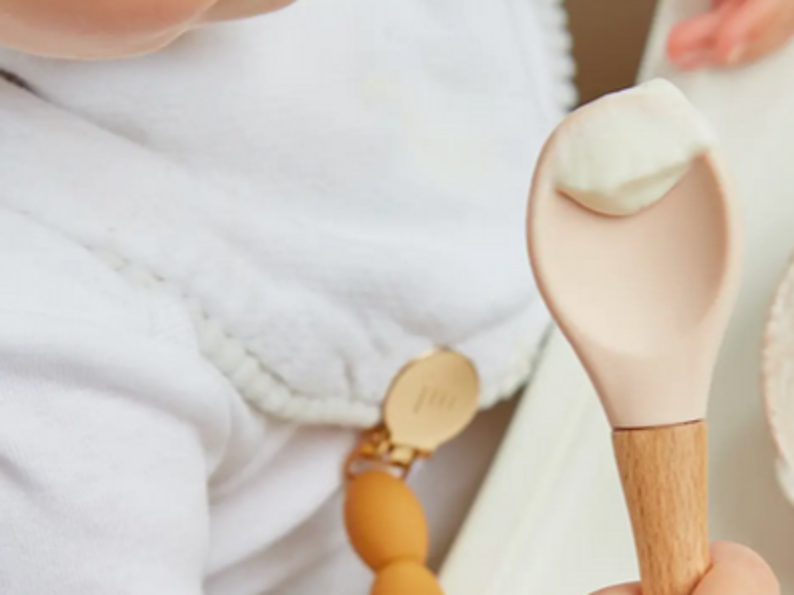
the pink silicone spoon head at <638, 288> length estimate (inches) = 2.0
true width of the pink silicone spoon head at <638, 288> (inches) = 1.2
the pink silicone spoon head at <638, 288> to the wooden spoon handle at <666, 513> dist (inches) = 1.4
